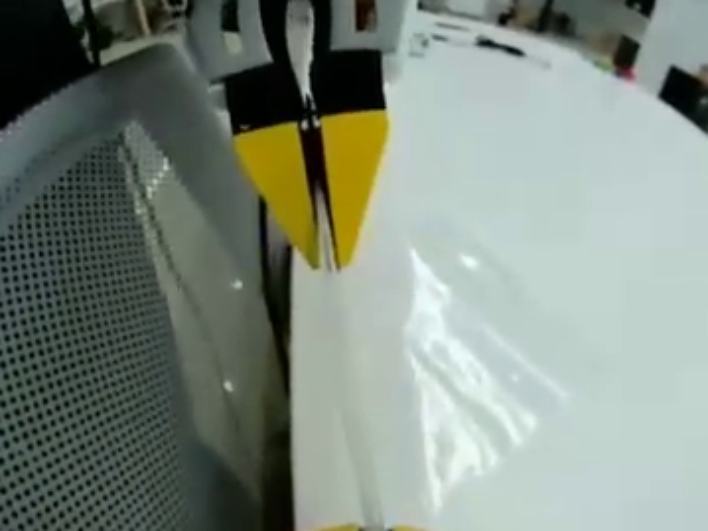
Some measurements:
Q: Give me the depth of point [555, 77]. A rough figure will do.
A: About 86 centimeters.
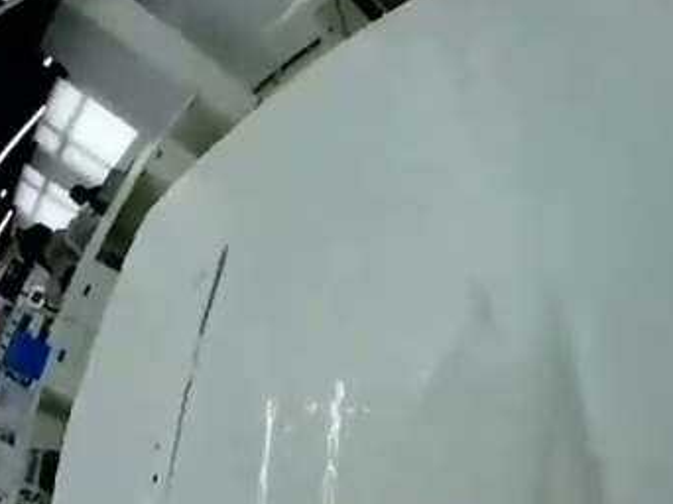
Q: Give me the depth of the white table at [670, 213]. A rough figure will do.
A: About 15 centimeters.
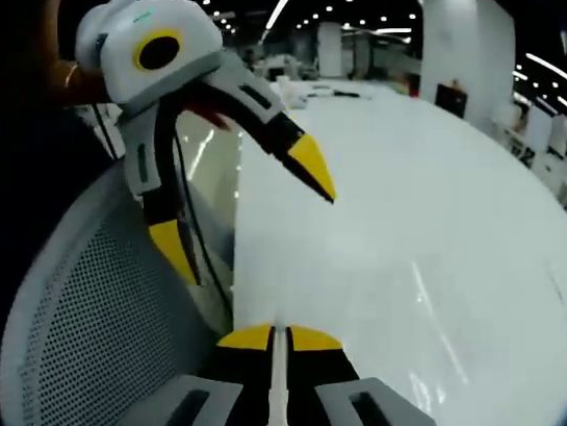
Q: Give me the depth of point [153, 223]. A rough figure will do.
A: About 13 centimeters.
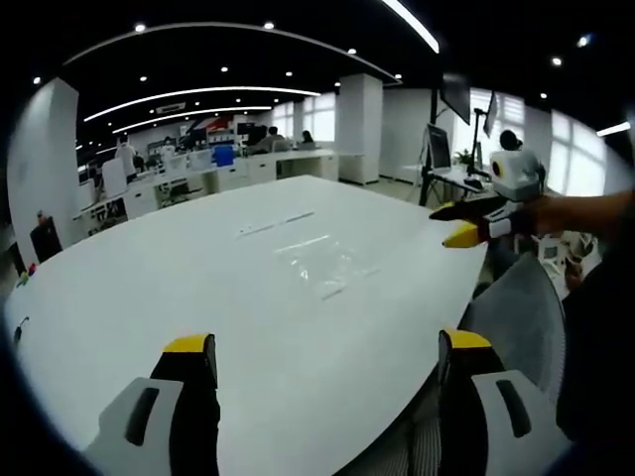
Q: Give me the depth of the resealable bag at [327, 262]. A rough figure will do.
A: About 48 centimeters.
